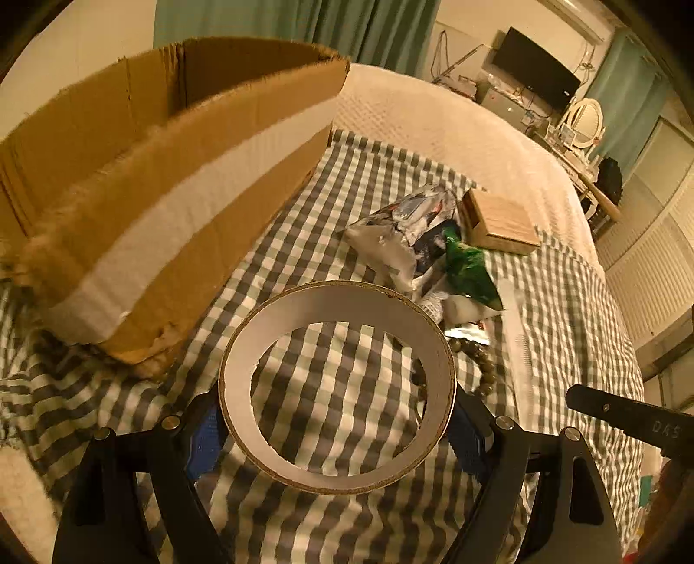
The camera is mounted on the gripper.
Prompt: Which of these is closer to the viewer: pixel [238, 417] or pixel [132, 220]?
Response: Pixel [132, 220].

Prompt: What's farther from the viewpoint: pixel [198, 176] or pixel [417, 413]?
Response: Pixel [417, 413].

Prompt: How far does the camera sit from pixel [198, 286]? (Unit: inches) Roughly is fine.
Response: ~5 inches.

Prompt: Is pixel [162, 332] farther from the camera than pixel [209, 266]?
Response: No.

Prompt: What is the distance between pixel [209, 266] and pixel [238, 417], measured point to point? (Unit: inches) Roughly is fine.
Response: ~3 inches.

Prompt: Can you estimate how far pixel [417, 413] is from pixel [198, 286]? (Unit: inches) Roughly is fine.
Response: ~6 inches.

